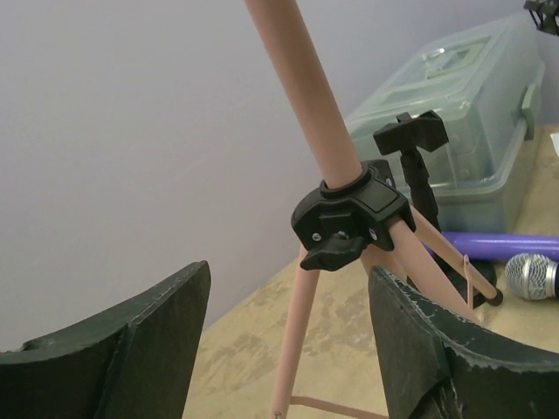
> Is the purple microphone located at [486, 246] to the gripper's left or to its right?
right
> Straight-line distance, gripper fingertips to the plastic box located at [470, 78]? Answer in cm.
41.9 centimeters
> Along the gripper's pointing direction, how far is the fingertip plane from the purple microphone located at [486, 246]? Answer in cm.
18.9 centimeters
